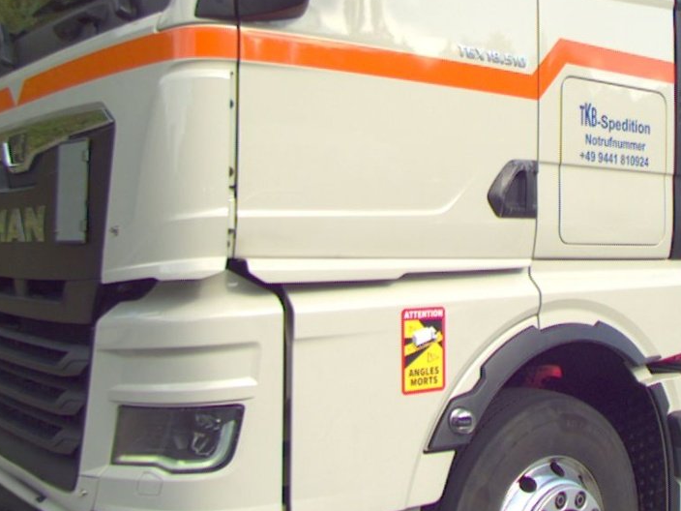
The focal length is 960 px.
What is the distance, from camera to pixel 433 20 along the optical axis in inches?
115

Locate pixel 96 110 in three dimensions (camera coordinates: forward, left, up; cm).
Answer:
(293, 72, 41)

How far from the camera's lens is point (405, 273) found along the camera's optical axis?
113 inches

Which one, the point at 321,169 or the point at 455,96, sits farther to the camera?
the point at 455,96

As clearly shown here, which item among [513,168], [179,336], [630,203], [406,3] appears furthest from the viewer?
[630,203]

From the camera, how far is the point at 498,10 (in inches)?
121

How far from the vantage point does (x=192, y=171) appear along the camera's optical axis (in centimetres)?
258

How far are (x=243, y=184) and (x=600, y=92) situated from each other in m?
1.47

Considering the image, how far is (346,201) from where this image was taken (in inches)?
109

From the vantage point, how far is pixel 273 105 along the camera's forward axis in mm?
2651

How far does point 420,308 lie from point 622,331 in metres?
0.88

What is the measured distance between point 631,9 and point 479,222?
108 centimetres

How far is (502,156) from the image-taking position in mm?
3073

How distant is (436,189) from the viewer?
2.94 m

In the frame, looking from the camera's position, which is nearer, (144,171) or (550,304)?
(144,171)

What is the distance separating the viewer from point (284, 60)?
2.66 metres

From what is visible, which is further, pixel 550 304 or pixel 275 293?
pixel 550 304

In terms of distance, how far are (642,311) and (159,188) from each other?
6.08 ft

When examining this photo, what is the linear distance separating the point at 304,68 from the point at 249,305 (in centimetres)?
65

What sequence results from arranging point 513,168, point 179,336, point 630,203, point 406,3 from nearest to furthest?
point 179,336 → point 406,3 → point 513,168 → point 630,203

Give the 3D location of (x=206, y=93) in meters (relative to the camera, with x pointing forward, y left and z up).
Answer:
(2.58, 0.35, 0.41)

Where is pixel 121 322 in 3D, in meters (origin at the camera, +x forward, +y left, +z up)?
(2.83, 0.62, -0.18)

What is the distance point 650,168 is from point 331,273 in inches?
58.2
